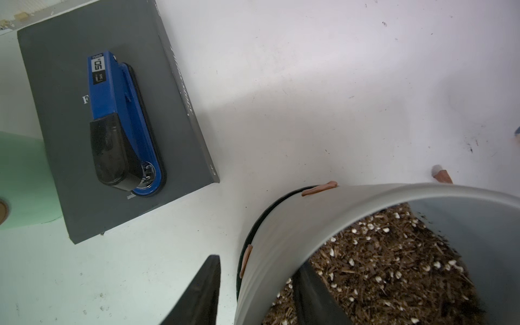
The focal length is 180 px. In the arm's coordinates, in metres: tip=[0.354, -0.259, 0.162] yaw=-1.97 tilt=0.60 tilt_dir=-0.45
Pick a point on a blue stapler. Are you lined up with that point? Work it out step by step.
Blue stapler: pixel (123, 118)
Where the gripper would land, going straight down: (252, 215)
Gap right in the picture: about -0.129 m
Gap up in the picture: about 0.100 m
Picture right, in the arm's axes = (cos(yaw), sin(yaw)) = (cos(-1.97), sin(-1.97)) = (-0.389, -0.921)
Picture up, in the arm's axes = (-sin(yaw), cos(yaw)) = (0.921, -0.389)
Move = gap right * picture right + gap up * picture up = -0.129 * (-0.389, -0.921) + 0.100 * (0.921, -0.389) = (0.142, 0.080) m
Goal = tip + move = (0.354, -0.259) + (0.142, 0.080) = (0.496, -0.179) m
Distance to move = sqrt(0.142^2 + 0.080^2) = 0.163 m
Lined up (within 0.02 m)? 0.163 >= 0.02, so no
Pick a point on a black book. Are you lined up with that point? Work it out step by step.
Black book: pixel (51, 84)
Where the gripper would land, going straight down: (252, 215)
Gap right in the picture: about -0.252 m
Gap up in the picture: about 0.155 m
Picture right, in the arm's axes = (cos(yaw), sin(yaw)) = (cos(-1.97), sin(-1.97)) = (-0.389, -0.921)
Picture up, in the arm's axes = (-sin(yaw), cos(yaw)) = (0.921, -0.389)
Move = gap right * picture right + gap up * picture up = -0.252 * (-0.389, -0.921) + 0.155 * (0.921, -0.389) = (0.241, 0.172) m
Goal = tip + move = (0.354, -0.259) + (0.241, 0.172) = (0.595, -0.087) m
Distance to move = sqrt(0.241^2 + 0.172^2) = 0.296 m
Lined up (within 0.02 m)? 0.296 >= 0.02, so no
